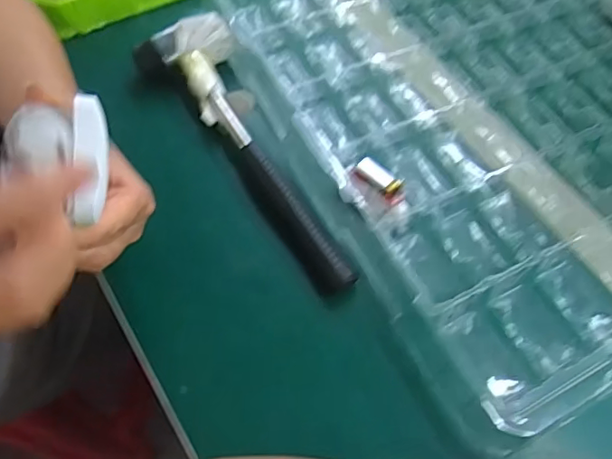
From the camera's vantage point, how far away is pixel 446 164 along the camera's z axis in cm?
42.0

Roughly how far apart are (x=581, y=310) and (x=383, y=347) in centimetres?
14.1

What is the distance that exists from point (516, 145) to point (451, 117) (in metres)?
0.06

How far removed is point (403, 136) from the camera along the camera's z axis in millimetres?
434

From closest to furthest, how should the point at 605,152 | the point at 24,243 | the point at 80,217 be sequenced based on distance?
the point at 24,243, the point at 80,217, the point at 605,152

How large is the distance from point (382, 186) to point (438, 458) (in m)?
0.18

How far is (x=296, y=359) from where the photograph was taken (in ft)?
1.23

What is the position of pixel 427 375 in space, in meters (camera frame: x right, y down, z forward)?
(0.078, 0.094, 0.348)

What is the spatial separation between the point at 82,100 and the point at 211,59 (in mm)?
203

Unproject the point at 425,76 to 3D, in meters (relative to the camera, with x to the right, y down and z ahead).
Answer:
(0.105, -0.134, 0.473)

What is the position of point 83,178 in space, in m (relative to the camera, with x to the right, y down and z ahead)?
(-0.082, -0.019, 0.209)

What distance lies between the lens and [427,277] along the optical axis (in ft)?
1.25

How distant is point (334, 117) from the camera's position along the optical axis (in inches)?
17.73

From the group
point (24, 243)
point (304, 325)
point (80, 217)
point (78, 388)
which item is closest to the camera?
point (24, 243)

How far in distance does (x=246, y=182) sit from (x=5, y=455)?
75.3 cm

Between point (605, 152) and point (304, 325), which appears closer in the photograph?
point (304, 325)

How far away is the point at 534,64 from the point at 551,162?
10.2 centimetres

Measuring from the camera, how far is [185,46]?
455 millimetres

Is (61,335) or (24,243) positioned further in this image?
(61,335)

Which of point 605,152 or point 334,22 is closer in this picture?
point 605,152

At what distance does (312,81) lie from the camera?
1.501 ft

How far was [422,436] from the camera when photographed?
338 millimetres

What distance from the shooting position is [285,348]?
0.38m
